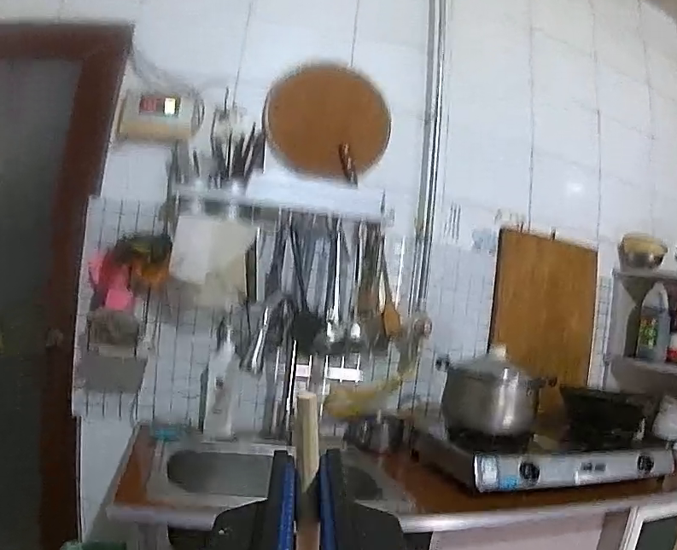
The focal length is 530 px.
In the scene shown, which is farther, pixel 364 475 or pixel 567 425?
pixel 567 425

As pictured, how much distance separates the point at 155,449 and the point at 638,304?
169.0cm

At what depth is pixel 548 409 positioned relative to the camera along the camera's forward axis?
1.577 metres

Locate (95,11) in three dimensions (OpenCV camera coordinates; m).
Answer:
(-0.706, -0.818, 1.326)

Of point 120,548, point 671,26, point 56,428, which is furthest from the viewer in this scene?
point 671,26

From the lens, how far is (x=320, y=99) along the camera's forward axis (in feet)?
4.835

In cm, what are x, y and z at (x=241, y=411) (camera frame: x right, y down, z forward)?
(-25.1, 35.1, 131.7)

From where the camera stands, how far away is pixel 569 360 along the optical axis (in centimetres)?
166.7

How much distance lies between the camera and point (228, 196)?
1319 millimetres

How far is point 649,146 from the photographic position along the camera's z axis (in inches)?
74.19

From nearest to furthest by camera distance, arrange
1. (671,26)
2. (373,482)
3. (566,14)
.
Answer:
(373,482) < (566,14) < (671,26)

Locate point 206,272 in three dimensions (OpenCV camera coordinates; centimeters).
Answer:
(-31.2, -0.9, 122.7)

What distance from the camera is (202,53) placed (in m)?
1.408

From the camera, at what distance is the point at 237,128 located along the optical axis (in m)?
1.396

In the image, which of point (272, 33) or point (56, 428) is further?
point (272, 33)

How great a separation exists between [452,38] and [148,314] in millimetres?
1298

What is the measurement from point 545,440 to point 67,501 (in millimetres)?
1336

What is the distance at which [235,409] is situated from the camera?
1313 mm

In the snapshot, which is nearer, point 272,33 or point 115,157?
point 115,157

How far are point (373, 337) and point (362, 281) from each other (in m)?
0.153

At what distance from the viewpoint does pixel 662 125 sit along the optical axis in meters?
1.924

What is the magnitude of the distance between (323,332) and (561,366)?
88.1 cm

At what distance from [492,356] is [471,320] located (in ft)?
1.147
